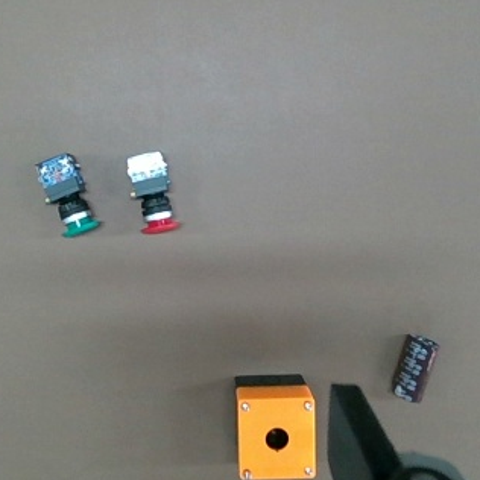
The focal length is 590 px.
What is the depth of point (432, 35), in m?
0.594
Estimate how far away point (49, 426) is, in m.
0.611
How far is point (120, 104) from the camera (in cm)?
59.7
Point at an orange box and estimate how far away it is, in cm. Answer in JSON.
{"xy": [277, 403], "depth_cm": 54.7}
